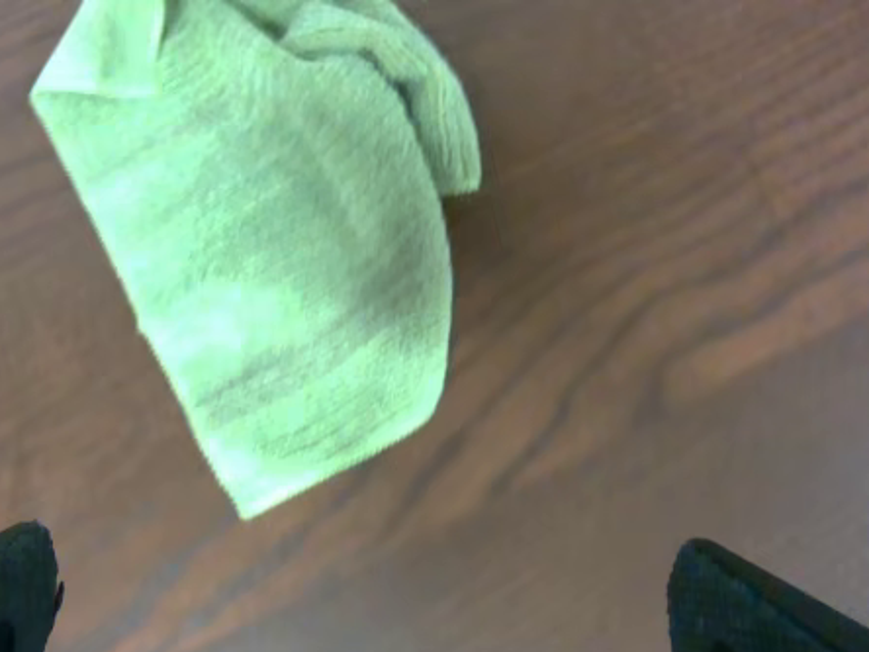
**Question:** In the direction the fingers point, how far is the green cloth at pixel (259, 124) ahead of the jaws? Use a full sentence.
**Answer:** Counting only the direction the gripper points, the green cloth at pixel (259, 124) is ahead of the jaw tips by 0.233 m.

**Question:** left/right + up/down from the gripper axis to the green cloth at pixel (259, 124)
Use a full sentence.
**Answer:** Centering the claw on the green cloth at pixel (259, 124) means moving it 0.047 m left and 0.045 m up.

